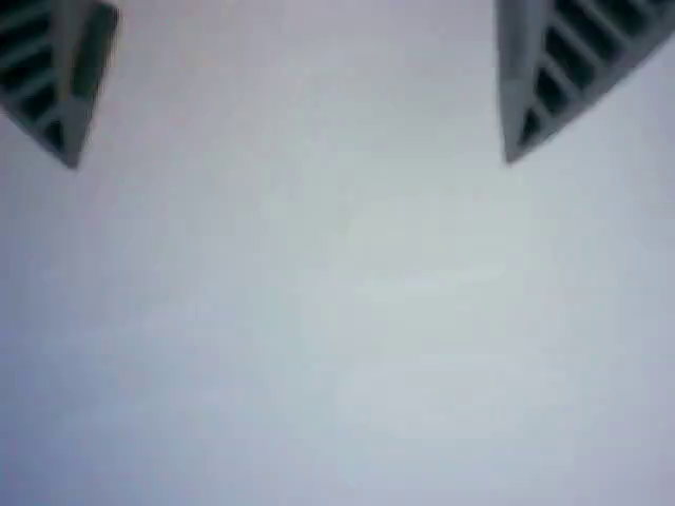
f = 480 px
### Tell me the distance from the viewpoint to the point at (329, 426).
0.181 meters from the camera.

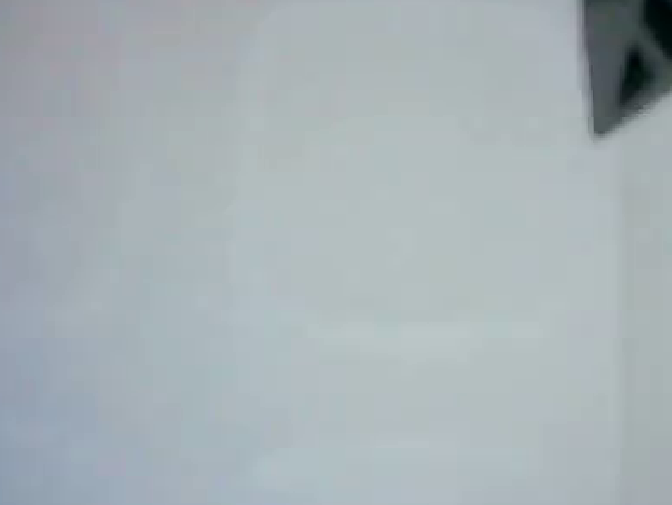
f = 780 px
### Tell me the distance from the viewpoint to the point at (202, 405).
0.260 meters from the camera.

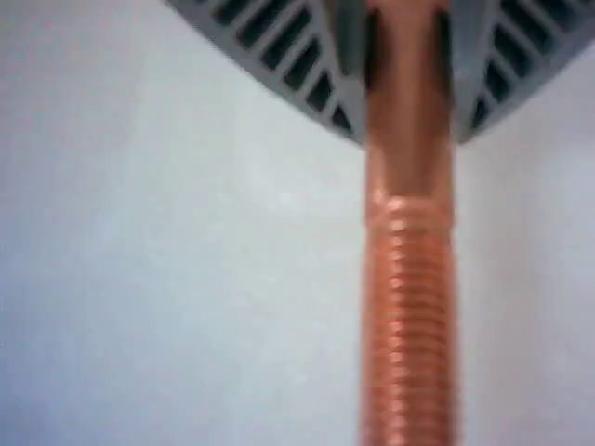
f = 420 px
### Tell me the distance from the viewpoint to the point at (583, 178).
0.171 meters from the camera.

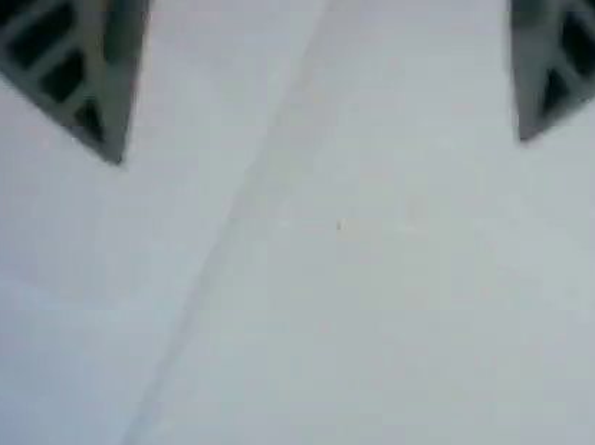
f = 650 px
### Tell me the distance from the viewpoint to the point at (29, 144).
0.261 meters from the camera.

